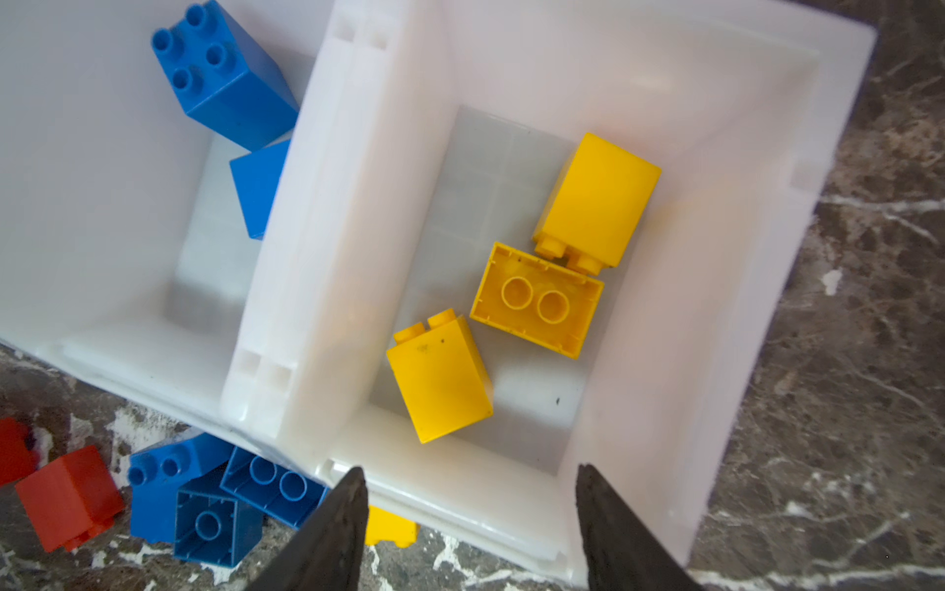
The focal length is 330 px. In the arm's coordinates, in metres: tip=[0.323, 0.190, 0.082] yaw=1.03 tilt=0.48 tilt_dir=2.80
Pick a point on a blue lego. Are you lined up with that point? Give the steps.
Blue lego: pixel (224, 77)
Going straight down, the gripper lands at: (475, 430)
Offset right in the image ≈ -0.097 m
Offset up in the image ≈ 0.129 m
Image right, in the arm's axes = (cos(yaw), sin(yaw)) = (cos(1.03), sin(1.03)) = (0.515, 0.857)
Image up, in the arm's axes = (-sin(yaw), cos(yaw)) = (-0.857, 0.515)
Move = offset right × image right + offset up × image up = -0.097 × (0.515, 0.857) + 0.129 × (-0.857, 0.515) = (-0.161, -0.017) m
Target = tip + move = (0.323, 0.190) + (-0.161, -0.017) = (0.162, 0.173) m
Distance to move = √((-0.161)² + (-0.017)²) = 0.162 m
Lined up (within 0.02 m)? 0.162 ≥ 0.02, so no
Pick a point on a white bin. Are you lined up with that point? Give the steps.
White bin: pixel (720, 87)
Going straight down, the gripper lands at: (475, 430)
Offset right in the image ≈ 0.072 m
Offset up in the image ≈ 0.105 m
Image right, in the arm's axes = (cos(yaw), sin(yaw)) = (cos(1.03), sin(1.03)) = (0.515, 0.857)
Image up, in the arm's axes = (-sin(yaw), cos(yaw)) = (-0.857, 0.515)
Move = offset right × image right + offset up × image up = 0.072 × (0.515, 0.857) + 0.105 × (-0.857, 0.515) = (-0.053, 0.116) m
Target = tip + move = (0.323, 0.190) + (-0.053, 0.116) = (0.270, 0.306) m
Distance to move = √((-0.053)² + 0.116²) = 0.128 m
Lined up (within 0.02 m)? 0.128 ≥ 0.02, so no
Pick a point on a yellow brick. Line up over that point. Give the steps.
Yellow brick: pixel (434, 358)
Going straight down, the gripper lands at: (475, 430)
Offset right in the image ≈ -0.016 m
Offset up in the image ≈ 0.027 m
Image right, in the arm's axes = (cos(yaw), sin(yaw)) = (cos(1.03), sin(1.03)) = (0.515, 0.857)
Image up, in the arm's axes = (-sin(yaw), cos(yaw)) = (-0.857, 0.515)
Move = offset right × image right + offset up × image up = -0.016 × (0.515, 0.857) + 0.027 × (-0.857, 0.515) = (-0.031, 0.000) m
Target = tip + move = (0.323, 0.190) + (-0.031, 0.000) = (0.292, 0.190) m
Distance to move = √((-0.031)² + 0.000²) = 0.031 m
Already lined up (within 0.02 m)? 0.031 ≥ 0.02, so no
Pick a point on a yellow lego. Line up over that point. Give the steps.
Yellow lego: pixel (605, 185)
Going straight down, the gripper lands at: (475, 430)
Offset right in the image ≈ 0.050 m
Offset up in the image ≈ 0.088 m
Image right, in the arm's axes = (cos(yaw), sin(yaw)) = (cos(1.03), sin(1.03)) = (0.515, 0.857)
Image up, in the arm's axes = (-sin(yaw), cos(yaw)) = (-0.857, 0.515)
Move = offset right × image right + offset up × image up = 0.050 × (0.515, 0.857) + 0.088 × (-0.857, 0.515) = (-0.050, 0.088) m
Target = tip + move = (0.323, 0.190) + (-0.050, 0.088) = (0.273, 0.278) m
Distance to move = √((-0.050)² + 0.088²) = 0.101 m
Already lined up (within 0.02 m)? 0.101 ≥ 0.02, so no
